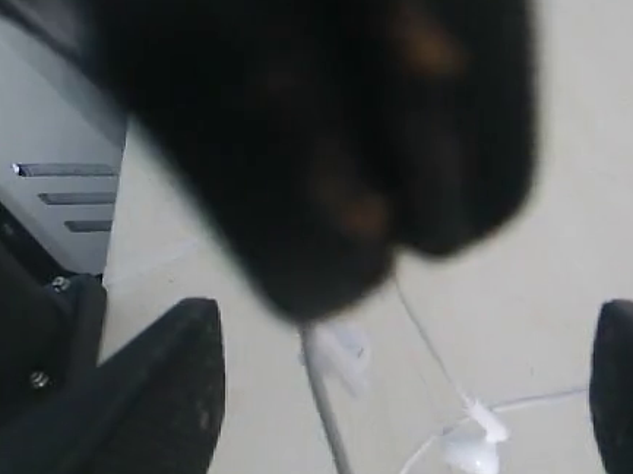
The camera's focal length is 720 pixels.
How far is it, along the gripper's heading, from the fingertips to the earbud at pixel (x=474, y=454) (metres)? Use a full sentence. The gripper's remaining advance to be level with the earbud at pixel (x=474, y=454) is 0.183 m.
Relative to my fingertips, how far to the side is the earbud at pixel (x=474, y=454) (metres)? Use a full sentence. The lateral shift required before the jaws line up with the earbud at pixel (x=474, y=454) is 0.035 m to the right.
